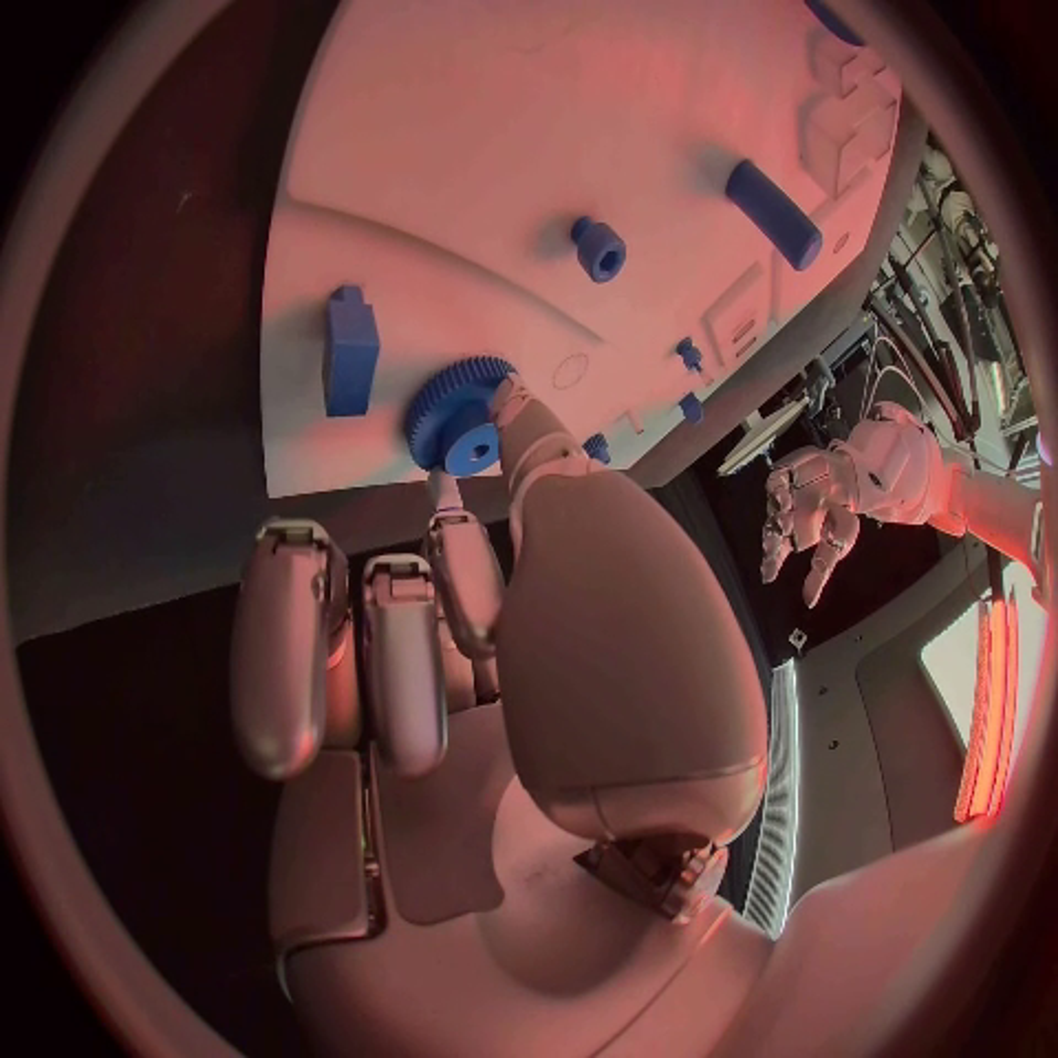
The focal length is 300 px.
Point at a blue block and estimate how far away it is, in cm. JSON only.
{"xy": [351, 351], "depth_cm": 6.0}
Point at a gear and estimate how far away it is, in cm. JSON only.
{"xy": [457, 417], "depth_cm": 12.0}
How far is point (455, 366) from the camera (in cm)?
11.2
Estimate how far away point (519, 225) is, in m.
0.065
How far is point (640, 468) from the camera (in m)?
0.429
